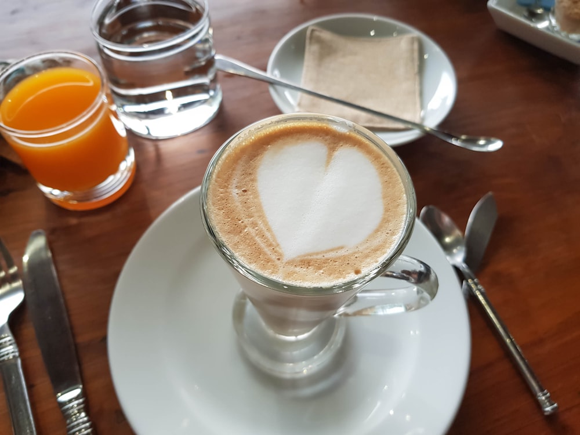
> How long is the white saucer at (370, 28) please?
about 12.6 centimeters
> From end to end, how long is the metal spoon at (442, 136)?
about 19.0 centimeters
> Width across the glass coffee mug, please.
about 9.6 centimeters
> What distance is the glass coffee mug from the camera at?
about 30.2 centimeters
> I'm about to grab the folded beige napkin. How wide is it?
about 8.0 centimeters
